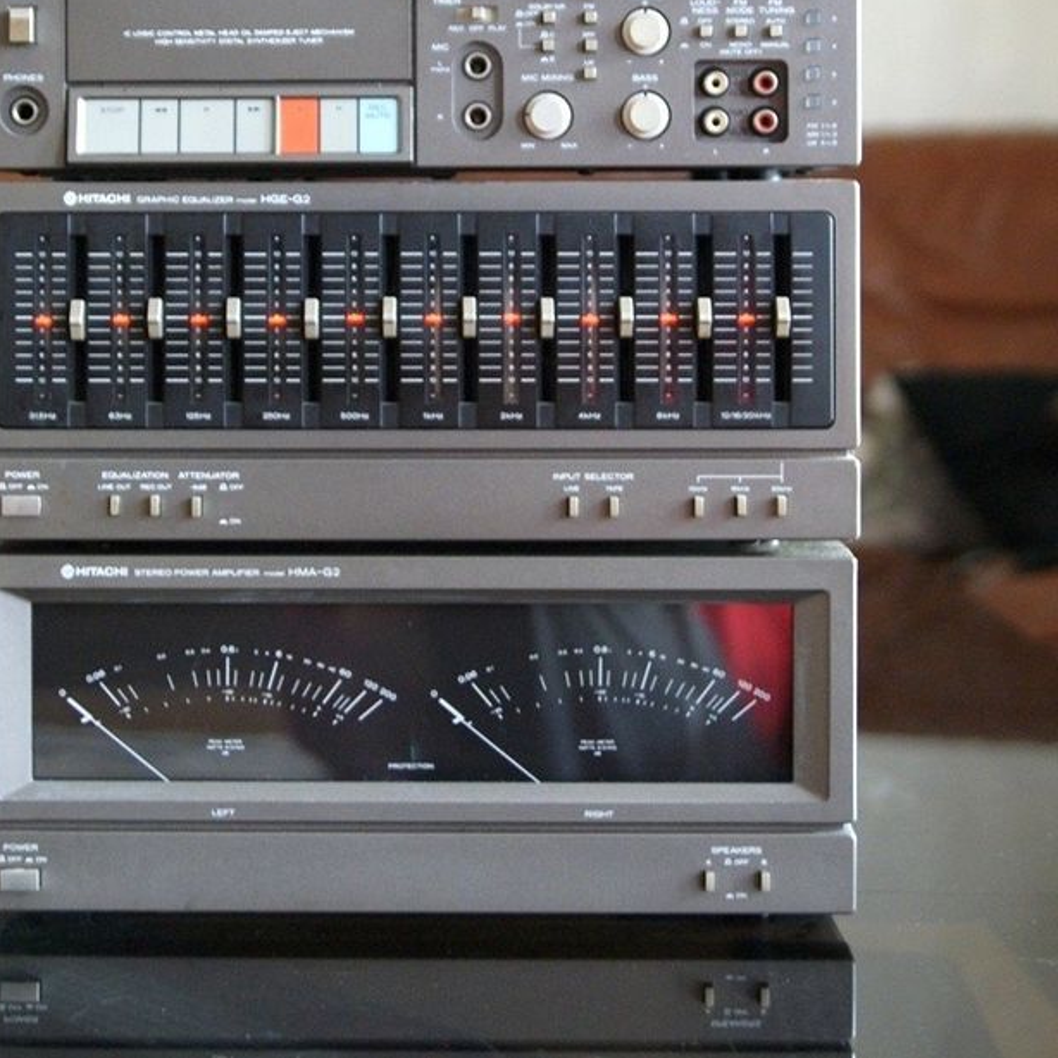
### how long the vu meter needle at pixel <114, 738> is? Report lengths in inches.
2.0

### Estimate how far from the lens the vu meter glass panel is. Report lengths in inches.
35.4

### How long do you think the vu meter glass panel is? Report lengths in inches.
11.0

